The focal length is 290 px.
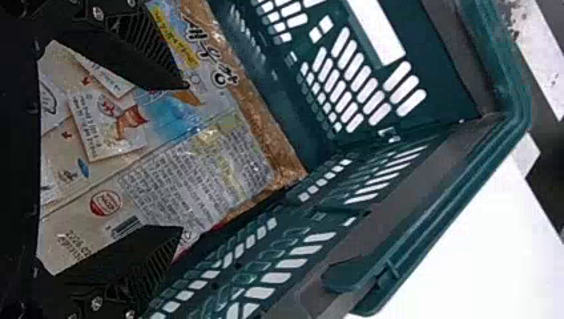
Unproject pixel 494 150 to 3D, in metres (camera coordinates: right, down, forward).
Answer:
(0.089, -0.003, 0.119)

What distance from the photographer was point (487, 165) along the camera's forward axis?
0.384 feet

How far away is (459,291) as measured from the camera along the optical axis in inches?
12.82

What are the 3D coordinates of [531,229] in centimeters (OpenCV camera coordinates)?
(33.7, 9.6, 38.6)

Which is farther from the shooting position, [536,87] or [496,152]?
[536,87]

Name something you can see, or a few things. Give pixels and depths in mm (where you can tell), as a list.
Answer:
- snack bag [200,166]
- green crate [459,192]: 110 mm

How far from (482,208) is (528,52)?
2060mm

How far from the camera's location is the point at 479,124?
0.138 metres

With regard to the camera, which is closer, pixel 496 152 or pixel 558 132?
pixel 496 152

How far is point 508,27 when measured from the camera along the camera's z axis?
1729 mm

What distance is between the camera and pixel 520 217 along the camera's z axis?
37.9 centimetres

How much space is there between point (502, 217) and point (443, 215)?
344 millimetres

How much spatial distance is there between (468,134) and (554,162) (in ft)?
7.542

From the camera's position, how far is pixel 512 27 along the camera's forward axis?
174.4cm

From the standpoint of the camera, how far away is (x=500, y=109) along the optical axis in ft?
0.437

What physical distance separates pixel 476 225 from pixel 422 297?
0.117 m

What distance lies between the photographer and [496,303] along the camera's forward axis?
0.347 m
